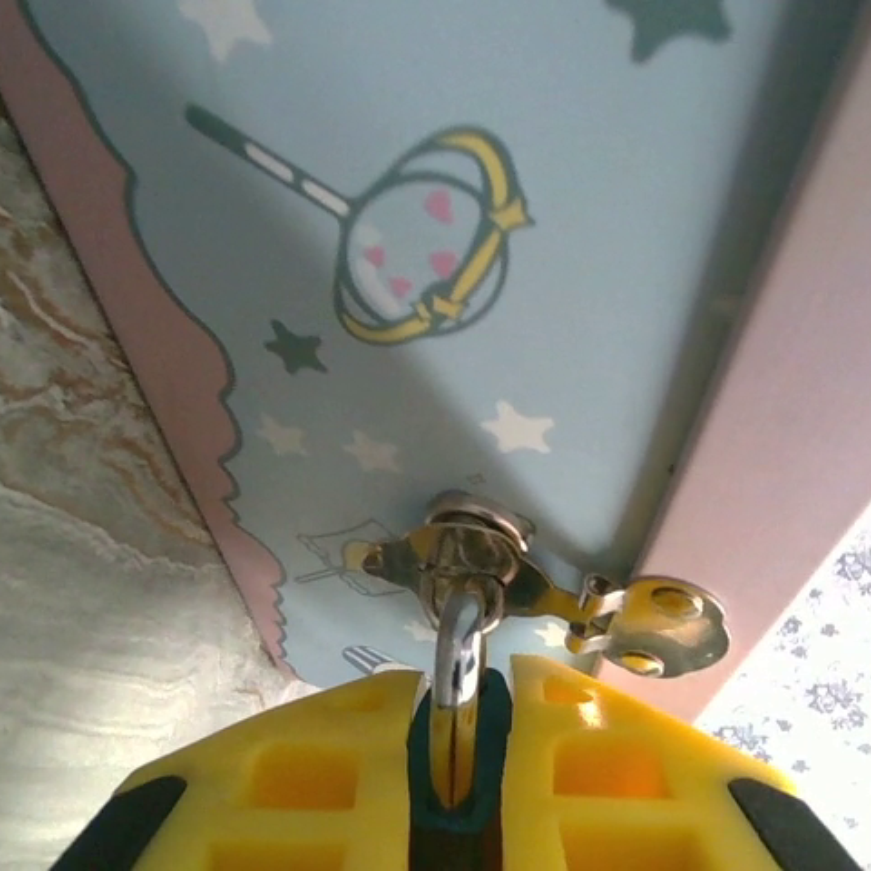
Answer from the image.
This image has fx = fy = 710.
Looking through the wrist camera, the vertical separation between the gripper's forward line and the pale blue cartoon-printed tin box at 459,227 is 6.2 centimeters up.
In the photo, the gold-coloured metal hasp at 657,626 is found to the right of the gripper.
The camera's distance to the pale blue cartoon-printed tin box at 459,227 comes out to 5.8 centimeters.
